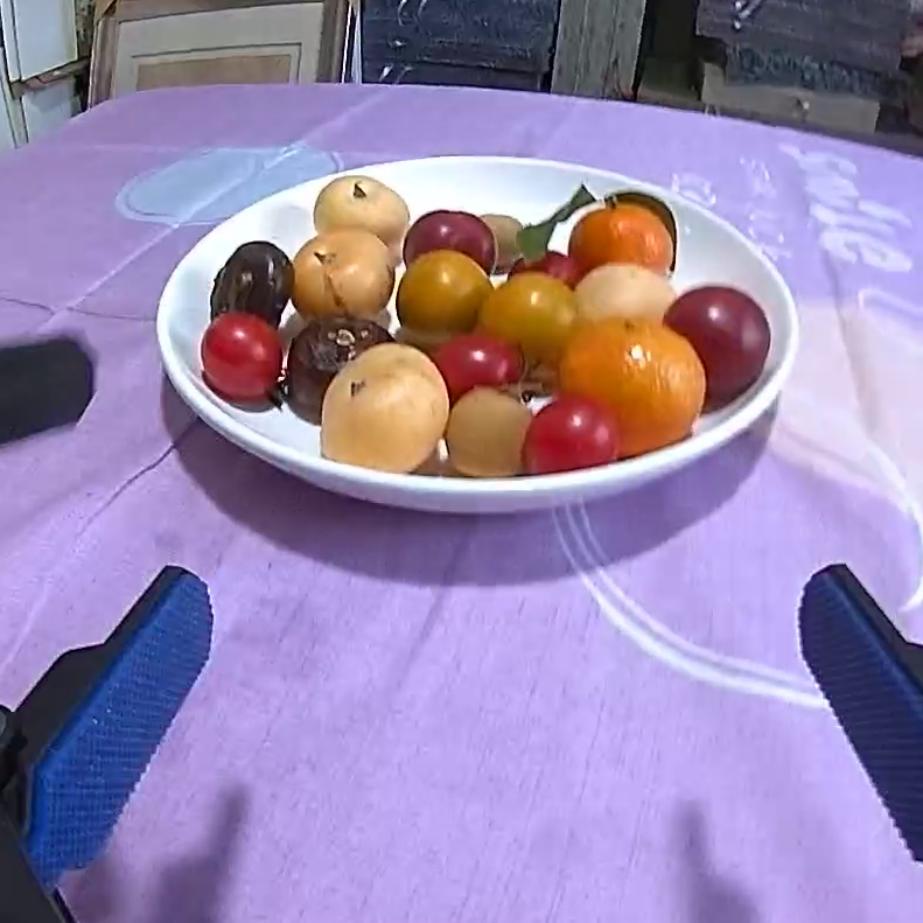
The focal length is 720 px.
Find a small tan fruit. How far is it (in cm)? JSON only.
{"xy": [342, 272], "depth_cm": 27.0}
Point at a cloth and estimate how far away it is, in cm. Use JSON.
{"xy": [511, 819], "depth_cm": 14.7}
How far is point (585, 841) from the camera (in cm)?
14.2
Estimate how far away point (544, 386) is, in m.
0.240
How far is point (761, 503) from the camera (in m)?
0.235
